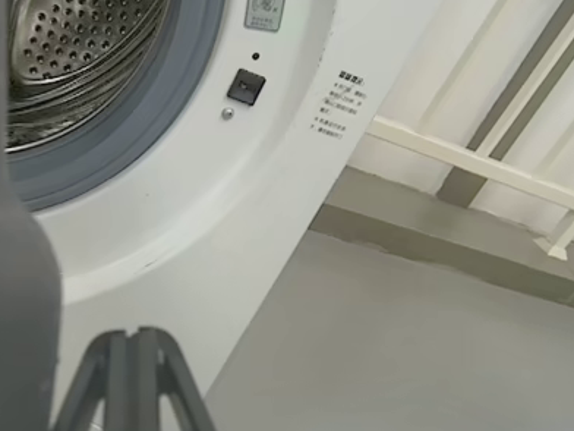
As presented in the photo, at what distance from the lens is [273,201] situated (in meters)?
0.508

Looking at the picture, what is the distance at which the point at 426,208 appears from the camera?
5.628ft

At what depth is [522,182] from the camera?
176.1 cm

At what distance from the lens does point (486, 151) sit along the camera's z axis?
5.548ft

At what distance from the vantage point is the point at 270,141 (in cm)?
48.6

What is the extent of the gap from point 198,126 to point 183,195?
0.053 m

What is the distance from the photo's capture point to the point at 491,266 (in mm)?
1685

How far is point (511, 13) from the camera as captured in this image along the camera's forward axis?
4.959 feet

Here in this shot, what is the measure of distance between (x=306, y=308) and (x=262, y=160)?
71.9cm

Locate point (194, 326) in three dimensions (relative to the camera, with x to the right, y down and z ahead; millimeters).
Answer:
(-72, 86, 552)

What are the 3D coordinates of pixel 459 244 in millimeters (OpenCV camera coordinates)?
(357, 64, 1631)

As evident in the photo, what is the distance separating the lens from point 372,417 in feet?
3.371

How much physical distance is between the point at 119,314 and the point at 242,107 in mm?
178

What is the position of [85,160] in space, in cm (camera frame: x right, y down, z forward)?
(-13.2, -3.5, 46.0)

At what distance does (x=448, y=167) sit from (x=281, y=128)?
4.423ft

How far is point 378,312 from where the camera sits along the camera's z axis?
4.281 ft
